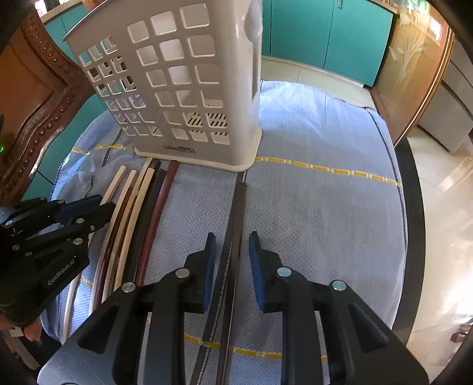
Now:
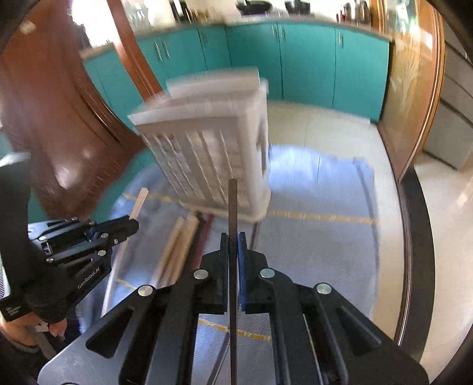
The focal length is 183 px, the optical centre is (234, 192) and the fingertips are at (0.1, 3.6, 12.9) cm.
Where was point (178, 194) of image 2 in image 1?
[129, 136]
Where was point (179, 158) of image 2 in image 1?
[124, 79]
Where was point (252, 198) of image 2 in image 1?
[235, 135]
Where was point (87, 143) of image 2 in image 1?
[29, 92]
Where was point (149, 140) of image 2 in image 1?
[86, 62]
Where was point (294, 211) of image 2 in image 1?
[295, 160]
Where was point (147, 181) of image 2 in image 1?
[100, 131]
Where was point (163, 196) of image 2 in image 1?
[115, 144]
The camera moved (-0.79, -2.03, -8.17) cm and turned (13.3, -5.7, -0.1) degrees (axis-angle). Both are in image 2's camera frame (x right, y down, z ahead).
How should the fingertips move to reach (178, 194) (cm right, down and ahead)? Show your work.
In image 1: (129, 136)
Lens distortion: too large to triangulate
Depth by eye ≈ 26.3 cm
Right of the camera ≈ -8.3 cm
Down from the camera ≈ 0.3 cm
Offset = (right, down, depth) − fingertips = (-8.3, 0.3, 26.3) − (0.1, 3.6, 12.9) = (-8.4, -3.3, 13.4) cm
Would closing now pinch that exact spot? no
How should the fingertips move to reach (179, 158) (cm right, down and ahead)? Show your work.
In image 1: (124, 79)
Lens distortion: too large to triangulate
Depth by eye ≈ 19.6 cm
Right of the camera ≈ -6.1 cm
Down from the camera ≈ -3.8 cm
Offset = (right, down, depth) − fingertips = (-6.1, -3.8, 19.6) − (0.1, 3.6, 12.9) = (-6.2, -7.4, 6.7) cm
Would closing now pinch that exact spot? no
